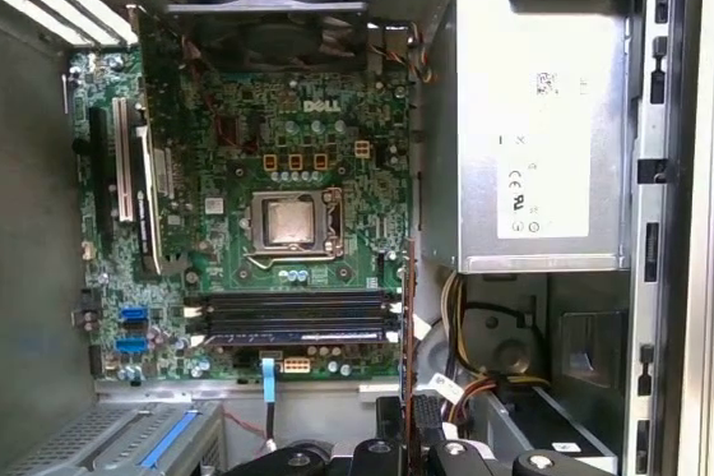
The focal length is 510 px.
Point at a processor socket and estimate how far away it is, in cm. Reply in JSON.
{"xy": [291, 222], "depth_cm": 37.0}
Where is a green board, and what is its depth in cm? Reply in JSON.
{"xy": [222, 126], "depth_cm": 36.7}
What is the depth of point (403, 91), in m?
0.364
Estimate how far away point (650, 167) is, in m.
0.223
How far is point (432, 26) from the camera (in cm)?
28.1
